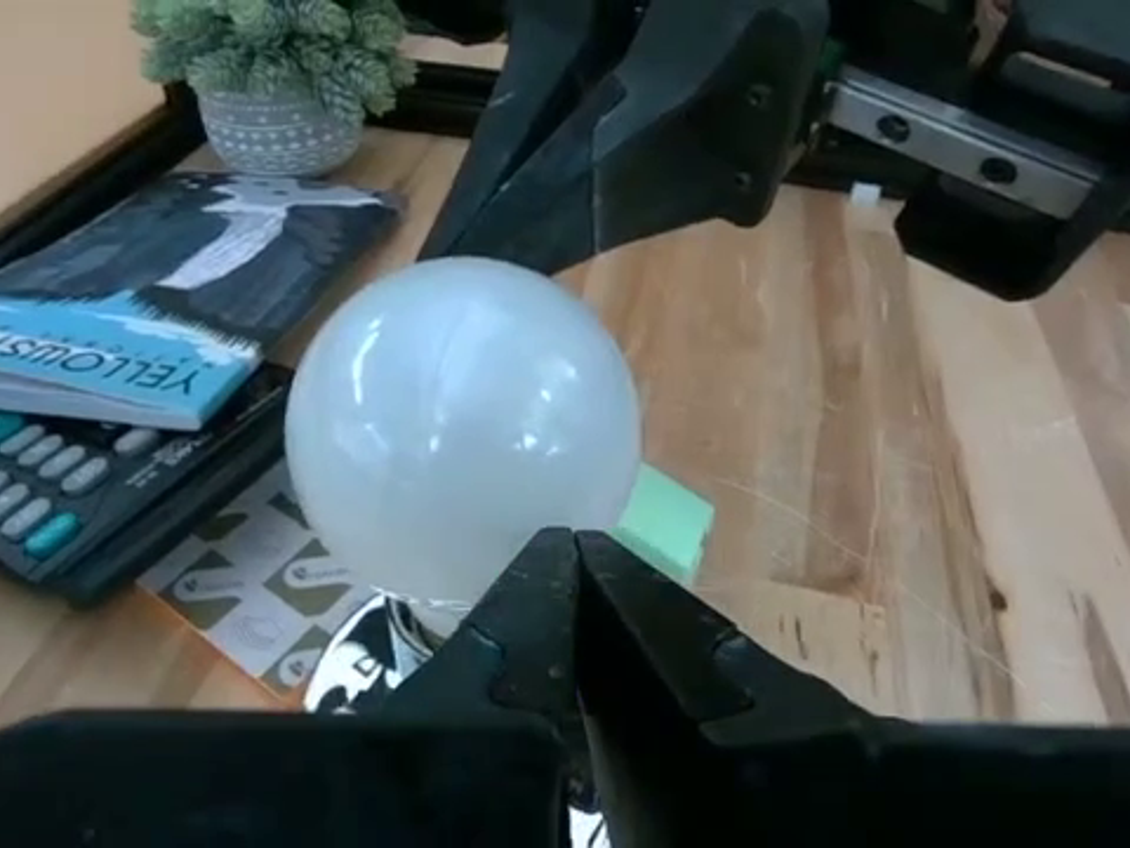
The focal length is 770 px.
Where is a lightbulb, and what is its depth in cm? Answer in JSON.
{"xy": [462, 403], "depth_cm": 11.5}
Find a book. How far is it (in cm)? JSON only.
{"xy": [123, 326], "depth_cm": 30.7}
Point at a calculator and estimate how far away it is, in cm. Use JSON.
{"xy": [71, 495], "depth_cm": 24.8}
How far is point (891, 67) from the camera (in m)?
0.143
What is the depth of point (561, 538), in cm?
10.0
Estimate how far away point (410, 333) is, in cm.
12.0
